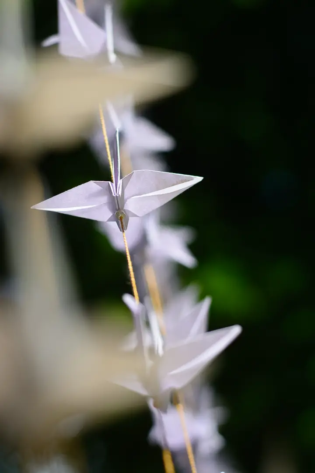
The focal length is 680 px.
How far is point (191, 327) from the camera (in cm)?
34.2
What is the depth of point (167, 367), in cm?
30.4
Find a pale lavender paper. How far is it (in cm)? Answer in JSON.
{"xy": [123, 200], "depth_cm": 29.0}
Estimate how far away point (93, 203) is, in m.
0.290
